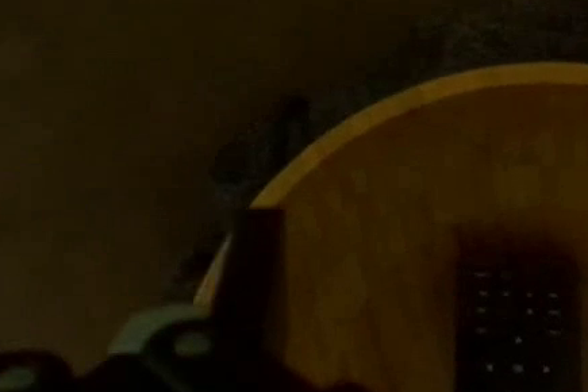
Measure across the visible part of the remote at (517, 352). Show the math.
True size ≈ 5.5 cm
Opposite edges: (456, 352), (581, 352)
Size in the image = 581 − 456 = 125 px
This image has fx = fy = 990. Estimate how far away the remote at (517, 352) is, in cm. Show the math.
Depth = focal length × true size / size in the image = 990 × 5.5 / 125 = 43.6 cm
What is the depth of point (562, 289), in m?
0.440
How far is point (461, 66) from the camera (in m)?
0.459
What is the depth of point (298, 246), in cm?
38.6
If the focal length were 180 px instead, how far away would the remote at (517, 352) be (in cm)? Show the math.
Depth = focal length × true size / size in the image = 180 × 5.5 / 125 = 7.9 cm
